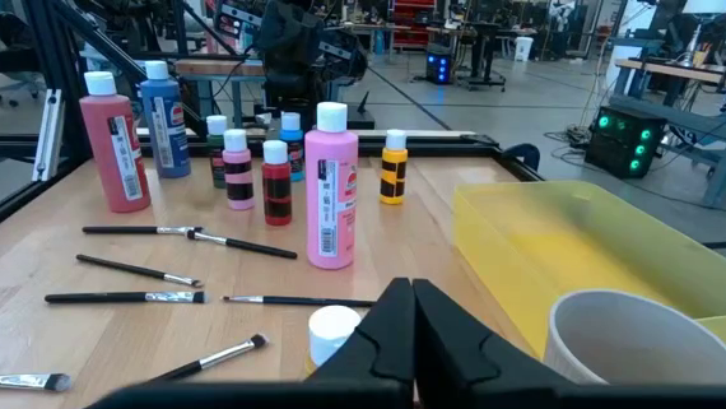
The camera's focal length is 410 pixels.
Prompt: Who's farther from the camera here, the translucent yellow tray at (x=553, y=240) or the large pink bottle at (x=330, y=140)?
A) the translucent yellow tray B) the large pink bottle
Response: A

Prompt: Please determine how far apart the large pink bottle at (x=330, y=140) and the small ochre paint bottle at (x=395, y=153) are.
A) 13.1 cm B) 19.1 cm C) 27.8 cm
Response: B

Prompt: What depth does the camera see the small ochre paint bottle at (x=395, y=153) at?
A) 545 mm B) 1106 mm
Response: A

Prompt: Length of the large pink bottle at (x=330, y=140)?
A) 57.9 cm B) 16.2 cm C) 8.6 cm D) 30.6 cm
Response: B

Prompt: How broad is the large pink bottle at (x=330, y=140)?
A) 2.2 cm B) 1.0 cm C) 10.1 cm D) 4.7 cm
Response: D

